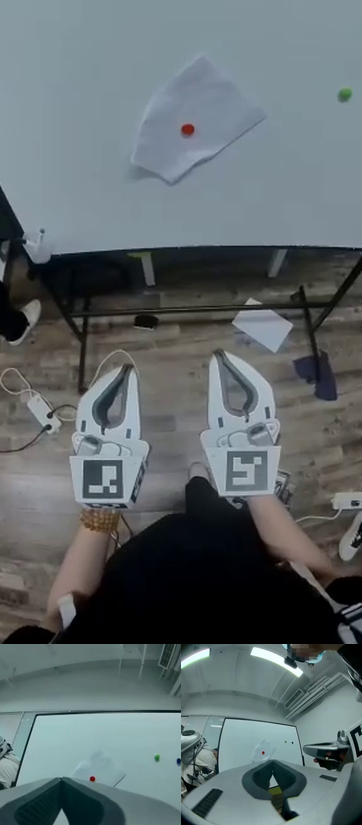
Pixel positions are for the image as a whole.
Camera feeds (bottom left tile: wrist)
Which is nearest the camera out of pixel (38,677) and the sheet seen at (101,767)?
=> I'd say the sheet seen at (101,767).
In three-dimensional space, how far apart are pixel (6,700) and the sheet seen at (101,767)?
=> They're about 3.06m apart.
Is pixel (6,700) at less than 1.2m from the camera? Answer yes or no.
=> No.
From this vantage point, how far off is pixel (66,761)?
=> Maybe 0.62m.
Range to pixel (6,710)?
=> It's roughly 2.09m from the lens.
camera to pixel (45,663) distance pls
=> It's about 1.92m away.
